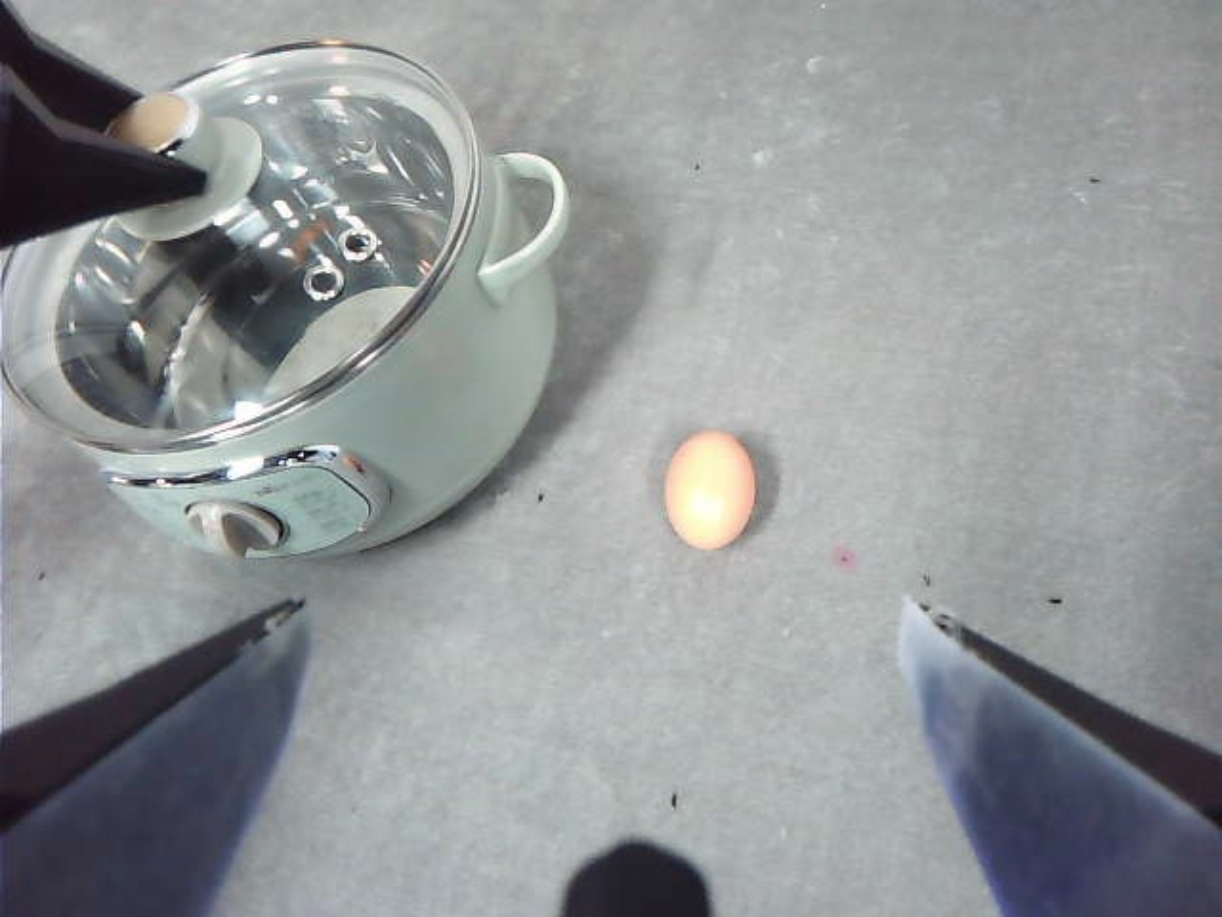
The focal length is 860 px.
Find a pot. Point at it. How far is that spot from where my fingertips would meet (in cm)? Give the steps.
Where the fingertips would meet: pixel (625, 621), depth ~ 13.4 cm
Pot: pixel (459, 402), depth ~ 39.3 cm
Forward = object depth - fingertip depth = 39.3 - 13.4 = 25.9 cm
Right of the fingertips ~ -7.6 cm
Down from the fingertips ~ -5.0 cm
Total distance = sqrt(forward**2 + right**2 + down**2) = sqrt(25.9**2 + (-7.6)**2 + (-5.0)**2) = 27.5 cm
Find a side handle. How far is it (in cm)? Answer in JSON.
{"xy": [526, 220], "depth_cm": 40.6}
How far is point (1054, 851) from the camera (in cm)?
9.8
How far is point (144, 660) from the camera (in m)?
0.459
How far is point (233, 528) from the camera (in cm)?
37.4
